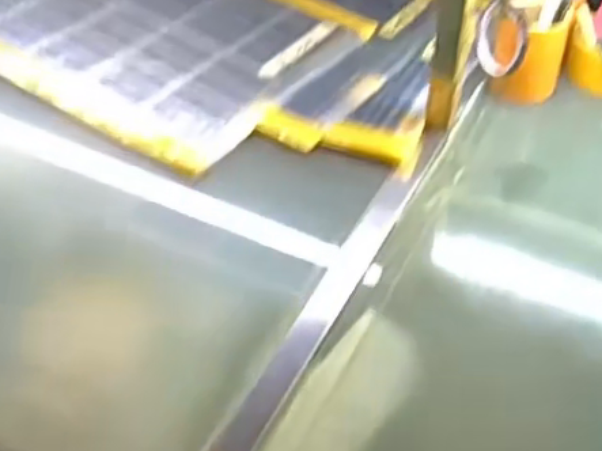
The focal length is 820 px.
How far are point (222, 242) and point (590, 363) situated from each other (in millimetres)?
369

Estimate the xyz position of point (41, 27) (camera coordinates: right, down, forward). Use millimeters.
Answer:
(-309, -242, 1022)

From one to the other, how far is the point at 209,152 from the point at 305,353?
264mm

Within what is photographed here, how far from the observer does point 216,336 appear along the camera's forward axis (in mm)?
770

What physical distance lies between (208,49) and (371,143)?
23.8 cm

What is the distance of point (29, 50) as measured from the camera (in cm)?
99.2

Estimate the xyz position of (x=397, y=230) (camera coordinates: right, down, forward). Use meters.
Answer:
(0.097, 0.004, 0.808)

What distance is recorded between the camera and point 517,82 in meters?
0.910

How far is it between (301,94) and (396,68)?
122 mm

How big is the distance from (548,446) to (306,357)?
0.750 ft

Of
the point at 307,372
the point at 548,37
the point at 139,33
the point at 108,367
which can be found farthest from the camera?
the point at 139,33

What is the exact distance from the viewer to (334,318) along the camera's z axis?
0.739 m

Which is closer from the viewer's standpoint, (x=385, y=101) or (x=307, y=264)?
(x=307, y=264)

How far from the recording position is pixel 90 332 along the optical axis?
2.561ft

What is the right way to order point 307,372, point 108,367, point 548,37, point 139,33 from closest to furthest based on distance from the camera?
point 307,372 → point 108,367 → point 548,37 → point 139,33

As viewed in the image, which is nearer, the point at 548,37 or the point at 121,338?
the point at 121,338

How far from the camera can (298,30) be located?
1.003 meters

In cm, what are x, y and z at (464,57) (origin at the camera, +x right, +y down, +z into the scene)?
(16.9, -17.4, 82.1)

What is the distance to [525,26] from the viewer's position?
866 millimetres

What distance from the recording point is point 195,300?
79.1 centimetres

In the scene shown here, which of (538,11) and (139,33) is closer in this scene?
(538,11)

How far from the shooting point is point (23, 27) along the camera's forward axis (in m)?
1.023

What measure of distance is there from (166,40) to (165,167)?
0.204 metres
